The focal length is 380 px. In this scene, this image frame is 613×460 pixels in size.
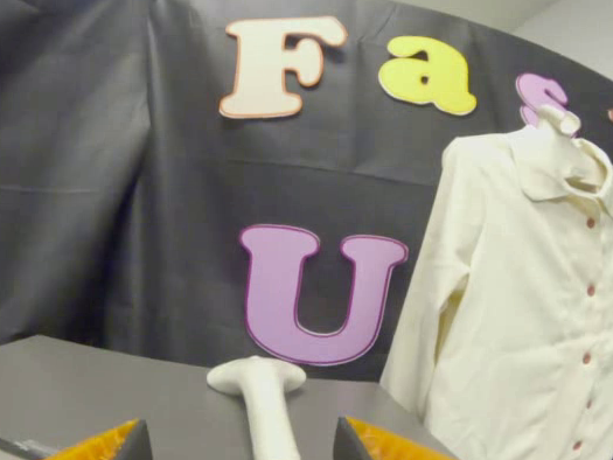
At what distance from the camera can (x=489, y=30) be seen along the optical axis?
0.884 m

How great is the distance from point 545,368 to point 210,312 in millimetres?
620

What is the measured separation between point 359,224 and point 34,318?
618 mm

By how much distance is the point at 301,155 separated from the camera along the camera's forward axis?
30.37 inches

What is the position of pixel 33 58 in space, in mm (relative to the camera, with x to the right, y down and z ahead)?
(-438, -353, 460)

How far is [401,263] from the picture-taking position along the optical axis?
28.94 inches

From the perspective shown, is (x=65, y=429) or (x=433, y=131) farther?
(x=433, y=131)

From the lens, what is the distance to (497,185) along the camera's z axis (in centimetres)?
42.0

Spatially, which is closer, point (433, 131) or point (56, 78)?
point (56, 78)

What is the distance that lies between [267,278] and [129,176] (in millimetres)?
355

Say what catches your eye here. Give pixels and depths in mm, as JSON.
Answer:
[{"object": "grey table", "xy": [57, 398], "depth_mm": 264}, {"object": "cream button-up shirt", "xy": [541, 297], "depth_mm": 381}]

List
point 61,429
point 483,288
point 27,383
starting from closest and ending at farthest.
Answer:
point 61,429 < point 27,383 < point 483,288

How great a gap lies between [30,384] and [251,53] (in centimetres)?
83.4

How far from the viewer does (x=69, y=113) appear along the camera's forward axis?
55.3 cm

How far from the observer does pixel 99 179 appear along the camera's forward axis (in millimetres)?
594

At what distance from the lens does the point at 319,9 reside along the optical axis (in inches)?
32.78

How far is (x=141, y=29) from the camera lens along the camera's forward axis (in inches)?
28.73

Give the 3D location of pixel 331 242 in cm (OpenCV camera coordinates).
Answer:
(4.9, 2.7, 75.8)
